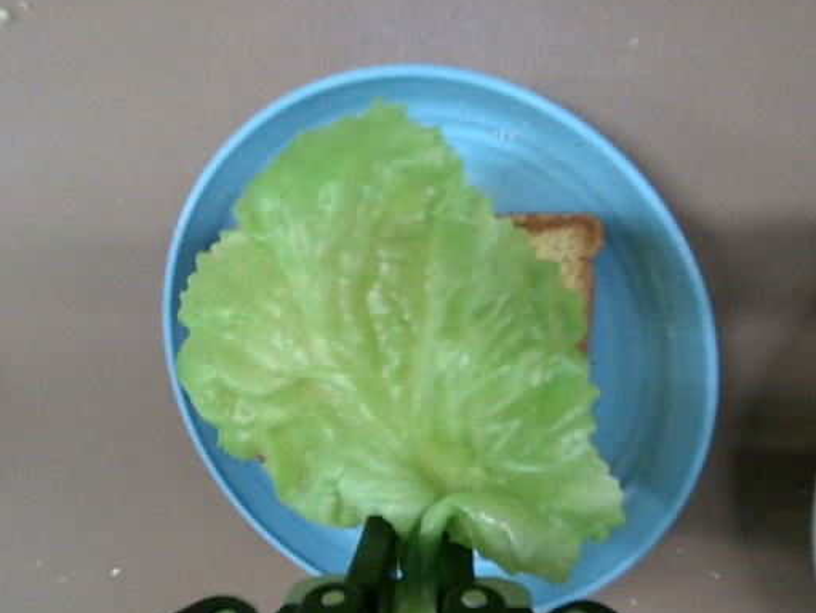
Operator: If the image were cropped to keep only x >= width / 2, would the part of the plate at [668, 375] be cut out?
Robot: no
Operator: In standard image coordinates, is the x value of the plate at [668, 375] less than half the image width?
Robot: no
